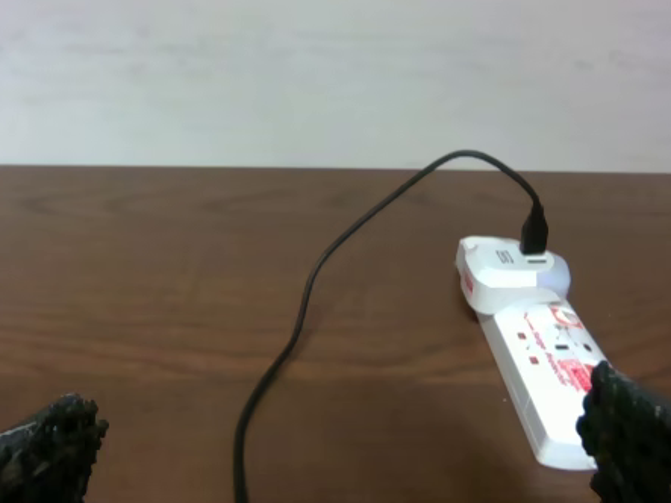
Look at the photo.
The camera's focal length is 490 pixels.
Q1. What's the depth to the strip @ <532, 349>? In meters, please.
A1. ~0.32 m

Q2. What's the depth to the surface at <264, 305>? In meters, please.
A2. ~0.39 m

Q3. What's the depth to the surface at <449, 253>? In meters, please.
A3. ~0.46 m

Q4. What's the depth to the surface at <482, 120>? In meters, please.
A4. ~0.59 m

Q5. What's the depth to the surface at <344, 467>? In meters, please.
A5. ~0.27 m

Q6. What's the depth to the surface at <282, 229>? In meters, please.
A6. ~0.49 m

